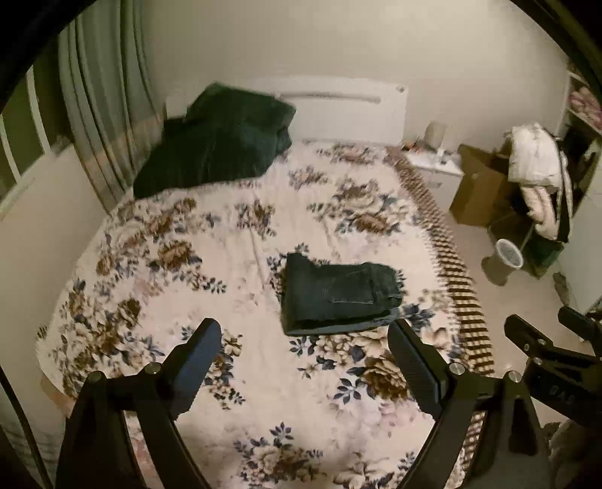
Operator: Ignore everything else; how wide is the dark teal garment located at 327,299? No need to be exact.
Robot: I'd put it at 188 millimetres.
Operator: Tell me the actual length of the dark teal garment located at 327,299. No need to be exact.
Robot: It's 299 millimetres long.
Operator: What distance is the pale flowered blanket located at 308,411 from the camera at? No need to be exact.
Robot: 442 millimetres or so.
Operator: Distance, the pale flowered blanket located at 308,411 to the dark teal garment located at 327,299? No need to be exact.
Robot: Close to 283 millimetres.
